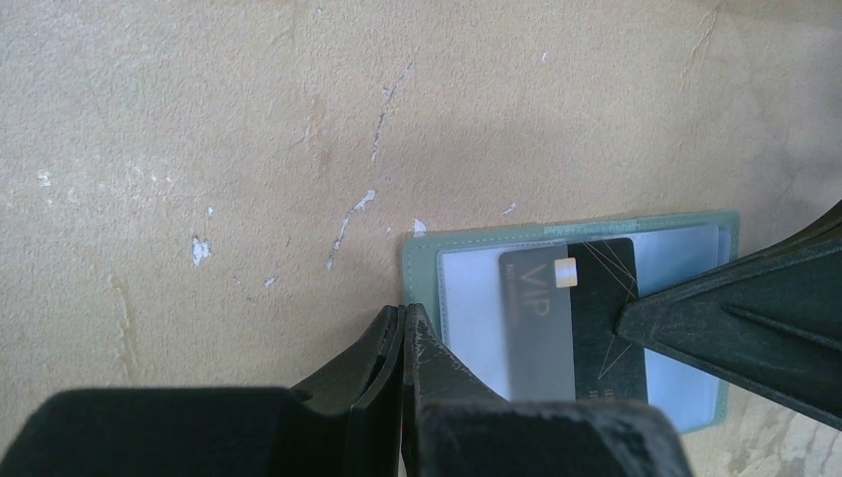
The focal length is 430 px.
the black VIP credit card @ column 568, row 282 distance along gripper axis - 21 mm
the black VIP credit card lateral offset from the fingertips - right 64 mm
